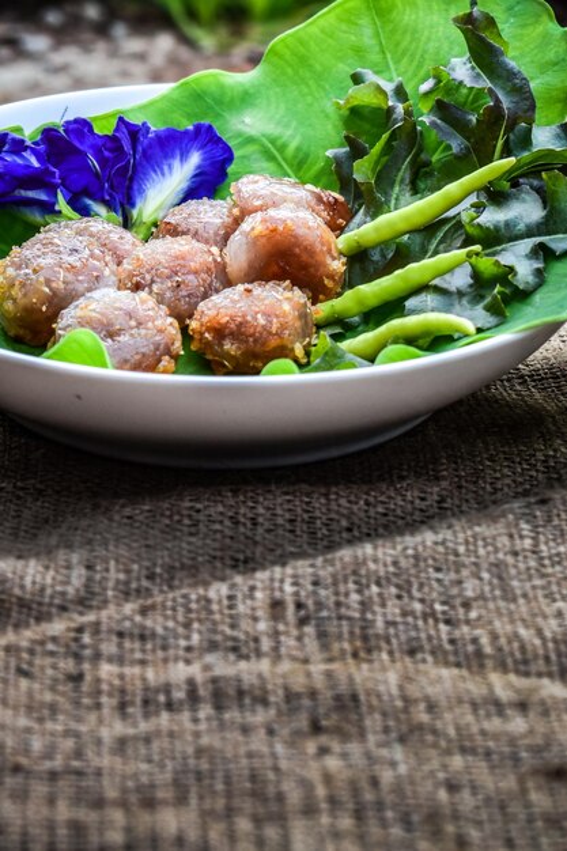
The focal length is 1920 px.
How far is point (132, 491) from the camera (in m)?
0.492
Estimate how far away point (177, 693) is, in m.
0.431
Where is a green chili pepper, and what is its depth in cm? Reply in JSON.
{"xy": [422, 210], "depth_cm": 54.7}
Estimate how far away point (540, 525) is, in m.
0.481
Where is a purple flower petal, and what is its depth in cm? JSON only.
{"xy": [172, 169], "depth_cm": 58.4}
